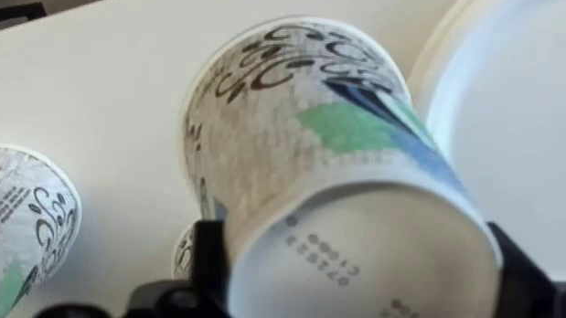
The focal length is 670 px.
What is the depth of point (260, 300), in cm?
14.6
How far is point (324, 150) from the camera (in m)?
0.144
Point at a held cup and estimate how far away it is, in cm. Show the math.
Location: (361, 315)
Opposite edges: (230, 276), (442, 154)
Size in the image = sqrt((442 - 230)^2 + (276 - 154)^2) = 245 px
Real size ≈ 5.6 cm
Distance = focal length * real size / size in the image = 670 * 5.6 / 245 = 15.3 cm
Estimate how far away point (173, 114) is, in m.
0.364
